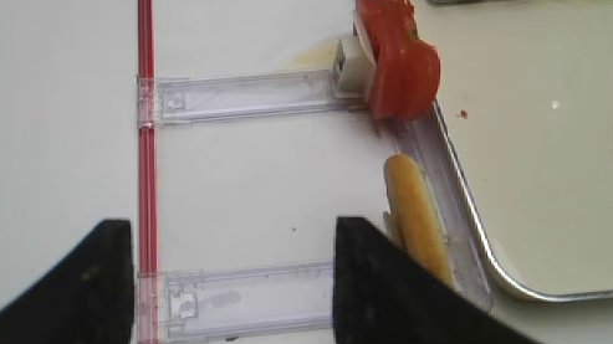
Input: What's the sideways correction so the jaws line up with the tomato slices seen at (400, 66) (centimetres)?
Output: 10.1 centimetres to the right, roughly.
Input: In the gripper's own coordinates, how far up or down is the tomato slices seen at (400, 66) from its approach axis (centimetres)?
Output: Move 3.1 centimetres down.
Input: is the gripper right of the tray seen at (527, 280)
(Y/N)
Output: N
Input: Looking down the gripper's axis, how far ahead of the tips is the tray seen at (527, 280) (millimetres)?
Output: About 180 millimetres.
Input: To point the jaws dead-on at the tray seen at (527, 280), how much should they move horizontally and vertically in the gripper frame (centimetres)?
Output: Go 16.6 centimetres to the right and 13.7 centimetres down.
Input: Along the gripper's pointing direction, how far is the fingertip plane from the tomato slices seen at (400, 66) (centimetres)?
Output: I'd say 24.0 centimetres.
